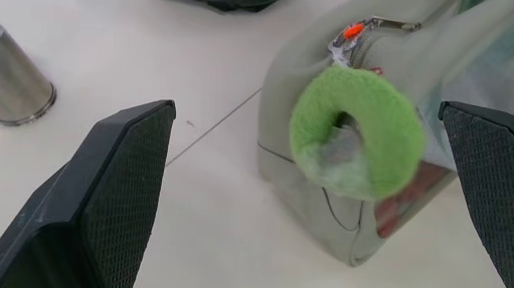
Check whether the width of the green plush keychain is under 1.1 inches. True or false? false
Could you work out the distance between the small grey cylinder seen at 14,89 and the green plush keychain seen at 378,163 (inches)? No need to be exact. 13 inches
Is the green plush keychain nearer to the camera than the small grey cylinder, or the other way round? the green plush keychain
